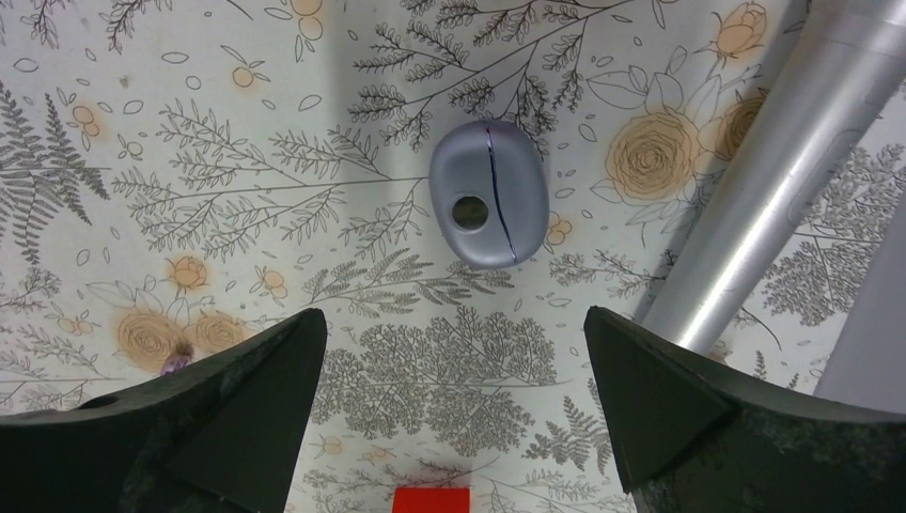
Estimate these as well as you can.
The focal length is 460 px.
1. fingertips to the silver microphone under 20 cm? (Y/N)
Y.
